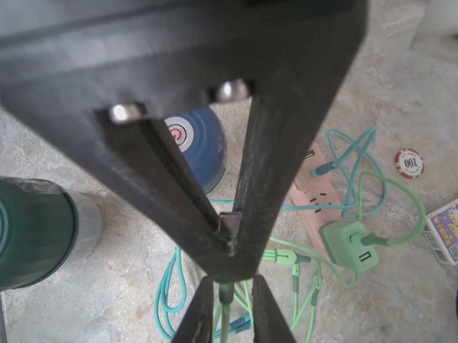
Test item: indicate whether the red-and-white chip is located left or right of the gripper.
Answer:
right
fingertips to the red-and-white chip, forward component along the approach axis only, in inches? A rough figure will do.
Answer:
9 inches
